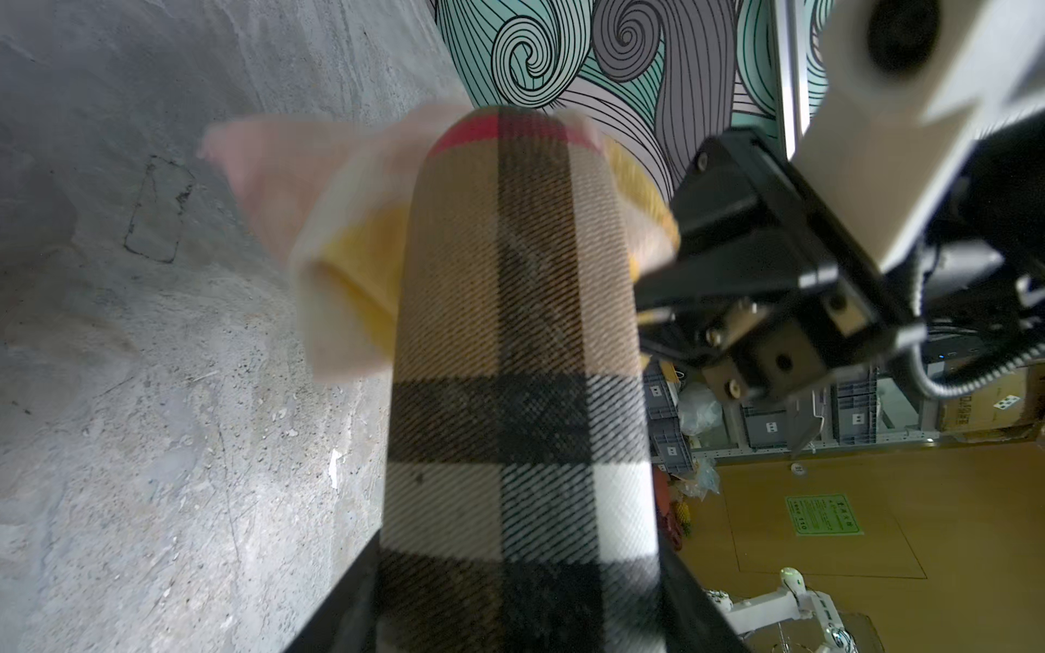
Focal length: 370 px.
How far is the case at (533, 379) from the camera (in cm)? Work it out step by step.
True size: about 6.0 cm
Edges: (393, 379), (641, 379)
Apparent size = 641 - 393 = 248 px
Depth = focal length * true size / apparent size = 370 * 6.0 / 248 = 9.0 cm
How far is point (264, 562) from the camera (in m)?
0.191
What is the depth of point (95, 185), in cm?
16.8
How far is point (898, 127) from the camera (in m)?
0.099
